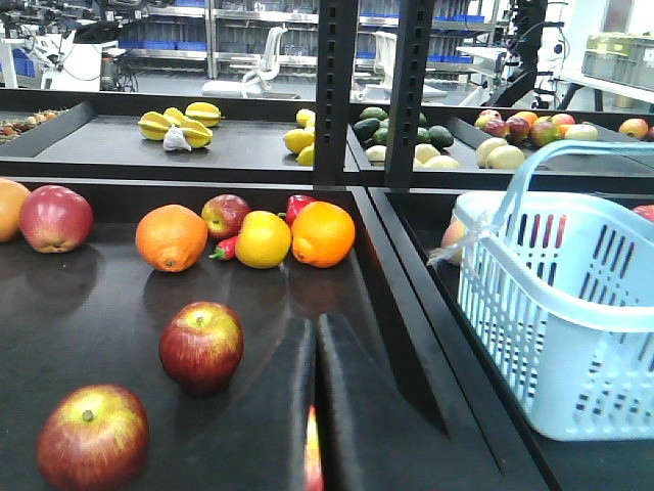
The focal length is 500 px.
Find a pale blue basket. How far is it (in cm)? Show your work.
Pixel: (552, 349)
Opposite edges: (545, 147), (545, 436)
Span in the image = 436 − 147 = 289 px
Actual span ≈ 25.5 cm
Depth = focal length × actual span ÷ span in the image = 500 × 25.5 ÷ 289 = 44.1 cm
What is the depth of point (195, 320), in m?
0.468
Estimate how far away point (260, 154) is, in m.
1.269
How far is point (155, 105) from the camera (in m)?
1.575
